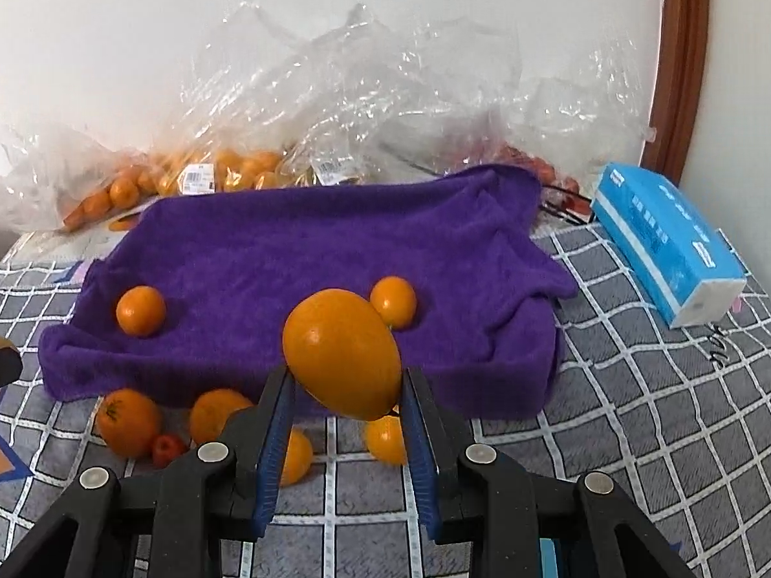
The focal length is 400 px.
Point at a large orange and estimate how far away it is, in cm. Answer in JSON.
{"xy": [341, 351], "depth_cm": 10.4}
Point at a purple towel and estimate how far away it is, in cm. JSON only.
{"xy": [233, 260], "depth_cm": 34.3}
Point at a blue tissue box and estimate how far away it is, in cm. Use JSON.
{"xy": [686, 266], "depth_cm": 21.3}
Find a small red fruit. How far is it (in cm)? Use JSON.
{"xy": [169, 447], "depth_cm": 19.7}
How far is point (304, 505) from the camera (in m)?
0.186
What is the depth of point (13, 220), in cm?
34.0
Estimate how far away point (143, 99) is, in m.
0.457
